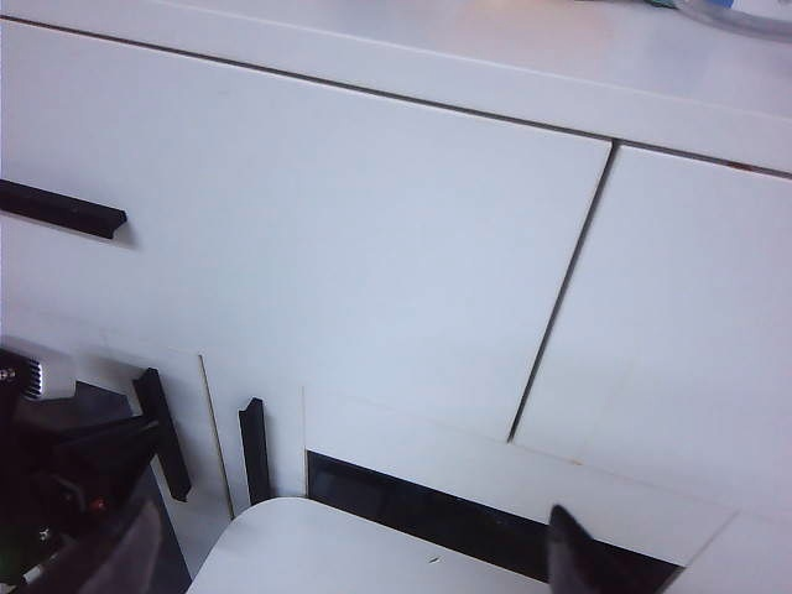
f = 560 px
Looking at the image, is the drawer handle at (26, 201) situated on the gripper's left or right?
Left.
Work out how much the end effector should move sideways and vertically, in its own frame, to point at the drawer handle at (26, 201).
Left 19.1 cm, down 3.0 cm.
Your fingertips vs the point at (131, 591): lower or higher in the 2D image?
Higher.
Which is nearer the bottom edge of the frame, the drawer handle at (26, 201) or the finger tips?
The finger tips.
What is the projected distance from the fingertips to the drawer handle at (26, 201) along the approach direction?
Approximately 20.9 cm.
